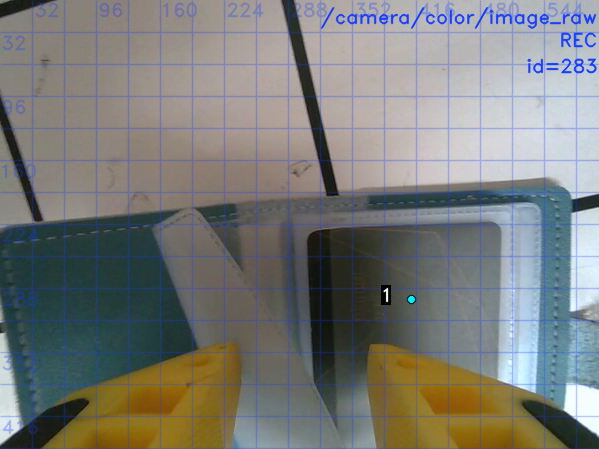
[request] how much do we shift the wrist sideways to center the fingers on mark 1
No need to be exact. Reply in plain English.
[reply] Measured left/right from the fingertips, mark 1 sits 32 millimetres to the right.
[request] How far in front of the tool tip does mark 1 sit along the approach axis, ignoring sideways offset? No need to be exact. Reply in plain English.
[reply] The fingertips would draw even with mark 1 after a forward move of 19 millimetres.
